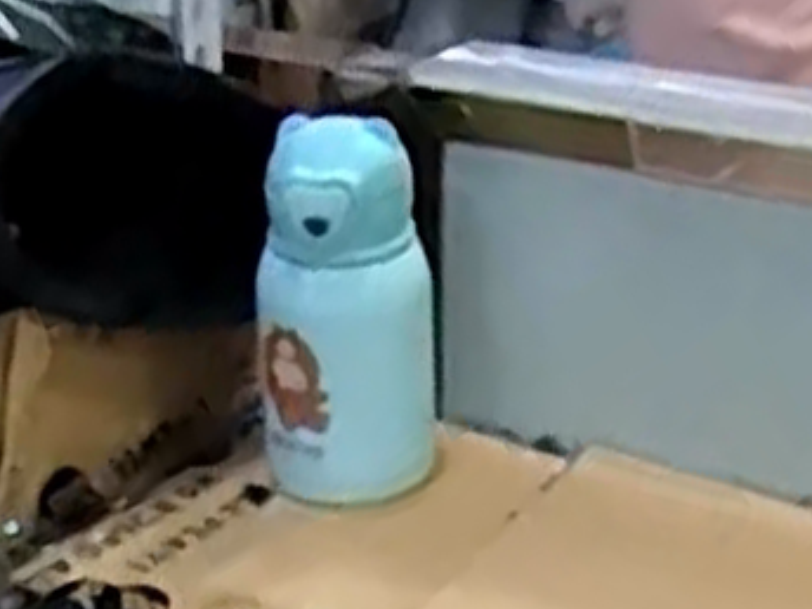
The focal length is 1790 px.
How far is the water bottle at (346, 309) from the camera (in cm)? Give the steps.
Edge pixels: (338, 114), (351, 506)
Real span ≈ 18.0 cm
Span in the image = √((351 − 338)² + (506 − 114)²) = 392 px
Distance from the camera = focal length × real span / span in the image = 1790 × 18.0 / 392 = 82.2 cm
